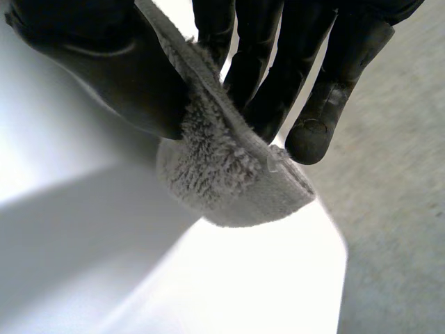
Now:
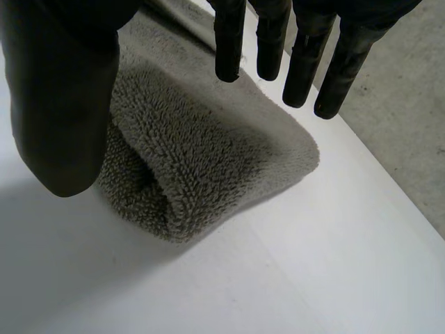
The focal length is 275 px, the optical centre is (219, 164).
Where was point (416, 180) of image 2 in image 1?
[317, 170]
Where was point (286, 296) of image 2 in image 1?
[101, 271]
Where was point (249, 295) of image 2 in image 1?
[56, 270]
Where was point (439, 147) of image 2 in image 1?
[336, 143]
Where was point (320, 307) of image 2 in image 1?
[138, 280]
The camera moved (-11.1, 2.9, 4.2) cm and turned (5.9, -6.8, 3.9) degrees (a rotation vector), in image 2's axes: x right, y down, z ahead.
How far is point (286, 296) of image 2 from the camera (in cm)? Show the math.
Match in image 1: (101, 271)
Lens distortion: small
With the camera's turn undone = (101, 271) rotated by (-5.9, 6.8, -3.9) degrees = (142, 307)
Disparity in x = 142 - 286 = -144 px
Pixels from centre = 142 - 219 = -77 px
Depth = (focal length × move right - pixels from centre × move ahead) / disparity = (275 × (-11.1) - (-77) × 4.2) / (-144) = (-3052.5 - (-323.4)) / (-144) = -2729.1 / (-144) = 19.0 cm
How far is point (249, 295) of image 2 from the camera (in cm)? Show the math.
Match in image 1: (56, 270)
Lens distortion: small
With the camera's turn undone = (56, 270) rotated by (-5.9, 6.8, -3.9) degrees = (99, 306)
Disparity in x = 99 - 249 = -150 px
Pixels from centre = 99 - 219 = -120 px
Depth = (focal length × move right - pixels from centre × move ahead) / disparity = (275 × (-11.1) - (-120) × 4.2) / (-150) = (-3052.5 - (-504)) / (-150) = -2548.5 / (-150) = 17.0 cm
